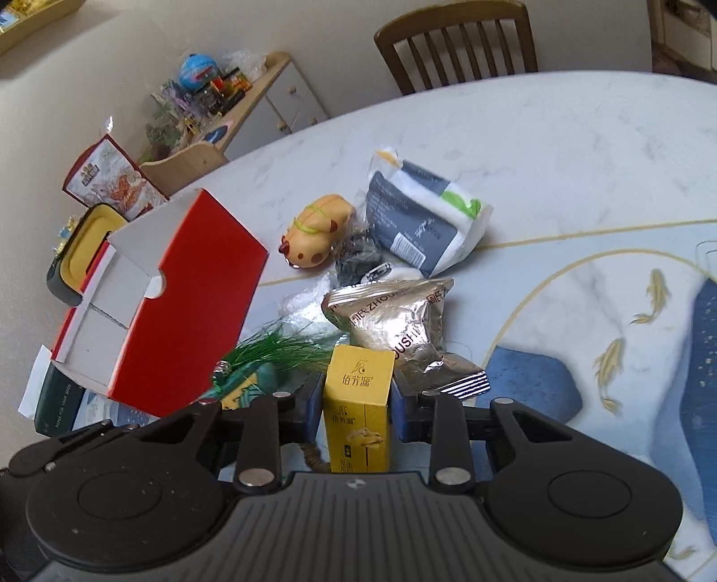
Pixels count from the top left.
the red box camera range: 26 cm.
